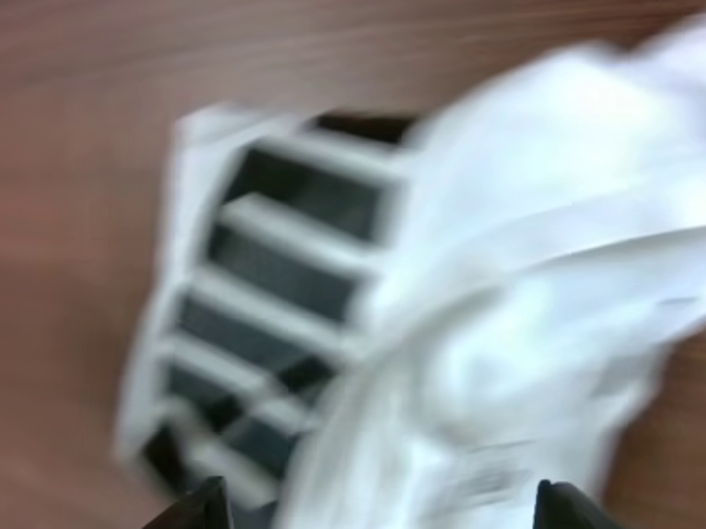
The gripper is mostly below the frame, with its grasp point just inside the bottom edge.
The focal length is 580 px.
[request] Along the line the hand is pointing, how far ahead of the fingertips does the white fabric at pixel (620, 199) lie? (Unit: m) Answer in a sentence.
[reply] The forward distance from the fingertips along the tool axis to the white fabric at pixel (620, 199) is 0.09 m.
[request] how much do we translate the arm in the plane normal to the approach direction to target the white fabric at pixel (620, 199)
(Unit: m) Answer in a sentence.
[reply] Before approaching the white fabric at pixel (620, 199), the arm must first move 0.06 m right and 0.03 m up.
